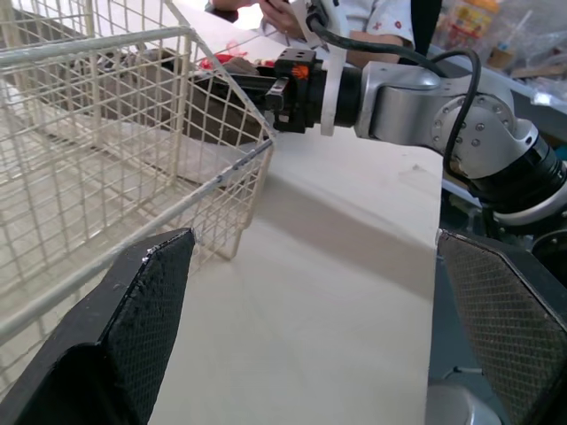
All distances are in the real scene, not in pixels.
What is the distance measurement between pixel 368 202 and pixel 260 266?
0.532ft

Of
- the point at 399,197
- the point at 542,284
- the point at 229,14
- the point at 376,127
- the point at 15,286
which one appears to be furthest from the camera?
the point at 229,14

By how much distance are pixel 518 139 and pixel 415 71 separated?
0.299ft

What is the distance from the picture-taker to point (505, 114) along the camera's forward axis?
0.246 meters

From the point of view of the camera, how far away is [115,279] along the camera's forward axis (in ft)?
0.224

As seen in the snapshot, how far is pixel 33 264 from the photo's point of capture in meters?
0.224

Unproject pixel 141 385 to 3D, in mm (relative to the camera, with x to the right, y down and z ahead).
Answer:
(-27, 33, 67)

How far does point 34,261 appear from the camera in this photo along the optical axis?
22.6 cm

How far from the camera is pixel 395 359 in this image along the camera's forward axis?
24.9 centimetres

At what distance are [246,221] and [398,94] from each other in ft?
0.485

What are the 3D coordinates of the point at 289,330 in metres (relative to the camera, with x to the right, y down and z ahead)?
(0.004, 0.081, 0.241)

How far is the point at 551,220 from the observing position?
0.273 meters

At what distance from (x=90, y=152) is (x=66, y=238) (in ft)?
0.290

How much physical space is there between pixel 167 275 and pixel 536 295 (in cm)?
7.5

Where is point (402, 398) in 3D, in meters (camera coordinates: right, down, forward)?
(0.078, 0.122, 0.228)

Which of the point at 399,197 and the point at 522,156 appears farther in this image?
the point at 399,197

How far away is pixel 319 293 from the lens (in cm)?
27.2

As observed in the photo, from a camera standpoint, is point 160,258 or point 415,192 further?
point 415,192

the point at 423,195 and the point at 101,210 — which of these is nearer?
the point at 101,210

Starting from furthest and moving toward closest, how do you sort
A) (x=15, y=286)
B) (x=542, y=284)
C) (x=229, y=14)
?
(x=229, y=14) > (x=15, y=286) > (x=542, y=284)

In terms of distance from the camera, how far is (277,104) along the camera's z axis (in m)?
0.261

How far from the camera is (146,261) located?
0.073 metres

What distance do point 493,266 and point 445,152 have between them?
8.52 inches
